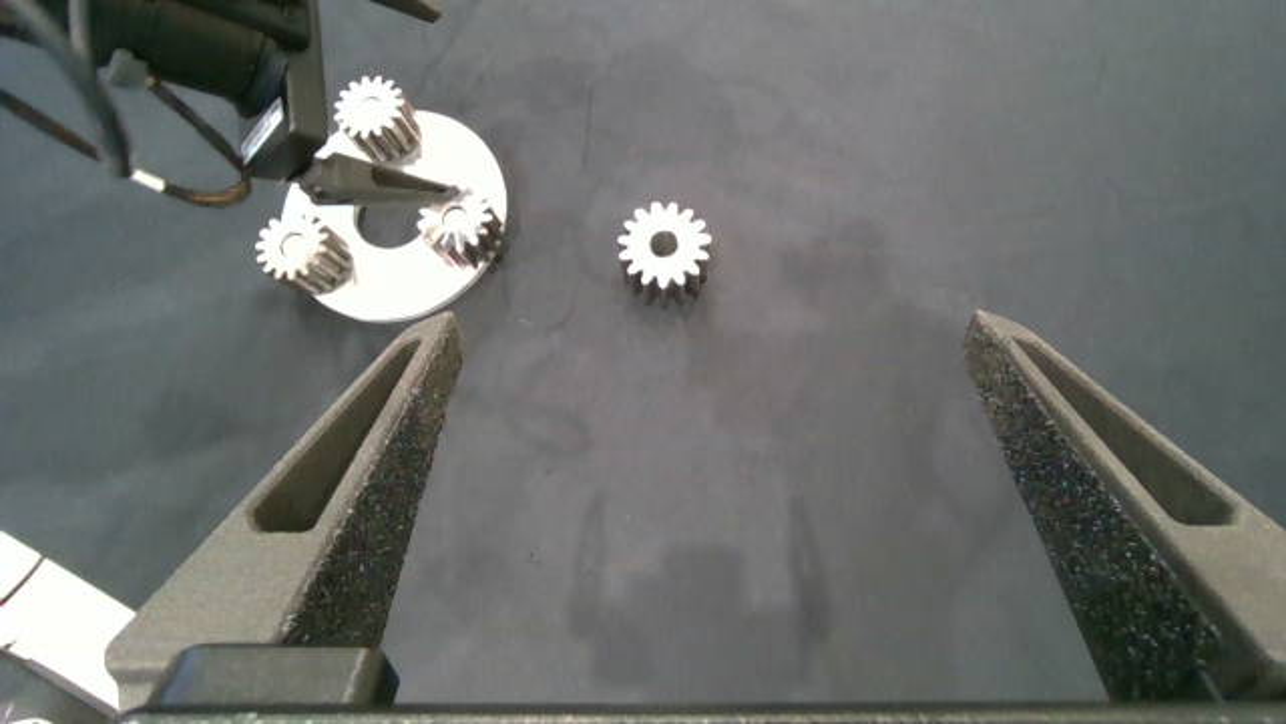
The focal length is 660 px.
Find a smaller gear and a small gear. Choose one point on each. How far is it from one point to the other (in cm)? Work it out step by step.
Smaller gear: pixel (306, 260), depth ≈ 36.3 cm
Small gear: pixel (664, 242), depth ≈ 36.1 cm
Offset across the image ≈ 20.0 cm
Depth offset = 36.3 − 36.1 = 0.2 cm
Distance = √(offset across the image² + depth offset²) = √(20.0² + 0.2²) = 20.0 cm
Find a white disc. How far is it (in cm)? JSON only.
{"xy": [404, 284], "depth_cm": 38.0}
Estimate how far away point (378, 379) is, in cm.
10.2
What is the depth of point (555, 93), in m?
0.41
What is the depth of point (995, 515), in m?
0.34
